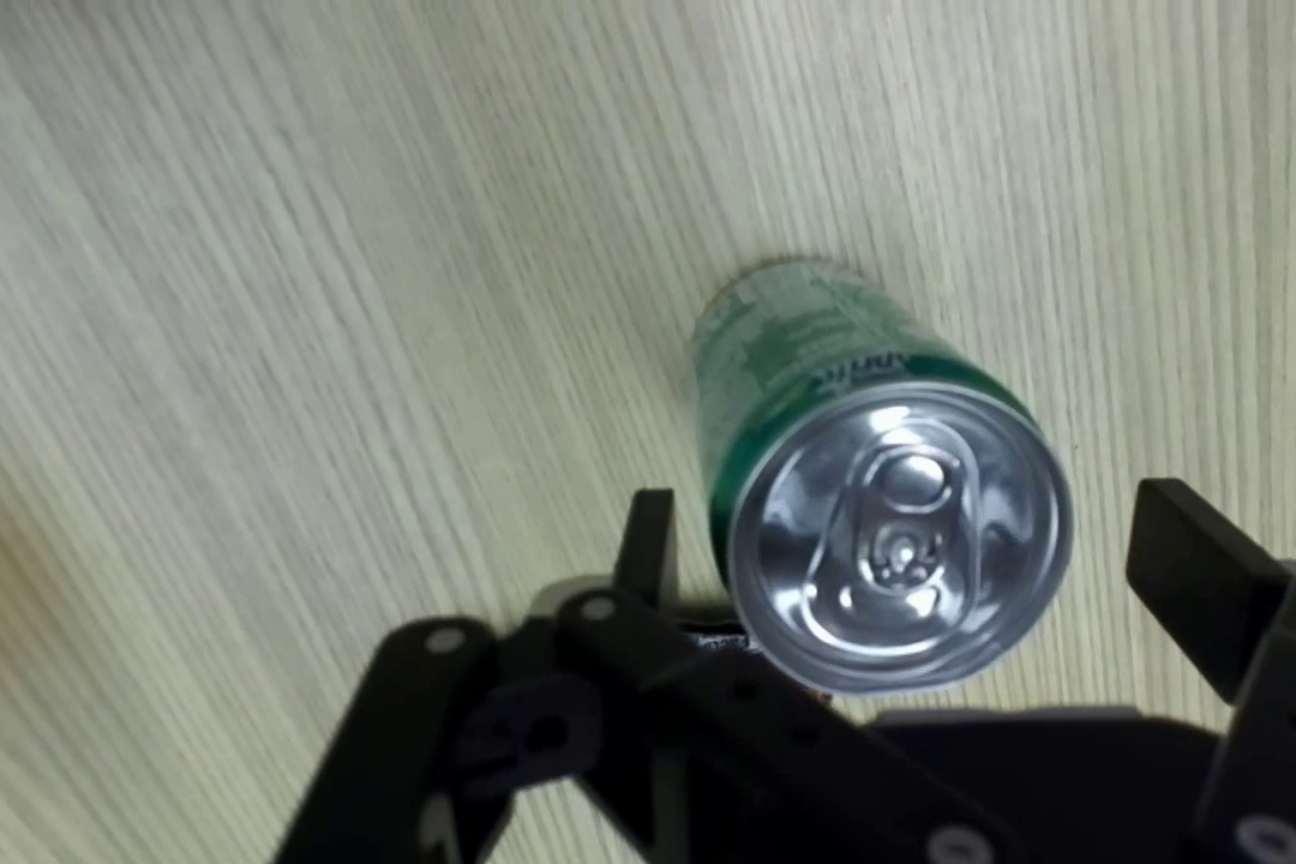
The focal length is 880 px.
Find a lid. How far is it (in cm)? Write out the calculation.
Location: (901, 526)
Endpoints: (728, 555), (1070, 517)
Size in pixels = √((1070 - 728)² + (555 - 517)²) = 344 px
True size ≈ 5.3 cm
Depth = focal length · true size / size in pixels = 880 · 5.3 / 344 = 13.6 cm
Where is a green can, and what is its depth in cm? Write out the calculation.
Location: (880, 463)
Endpoints: (708, 495), (1050, 449)
Size in pixels = √((1050 - 708)² + (495 - 449)²) = 345 px
True size ≈ 5.3 cm
Depth = focal length · true size / size in pixels = 880 · 5.3 / 345 = 13.5 cm
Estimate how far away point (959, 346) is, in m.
0.235
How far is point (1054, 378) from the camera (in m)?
0.242
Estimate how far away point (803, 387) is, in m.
0.135
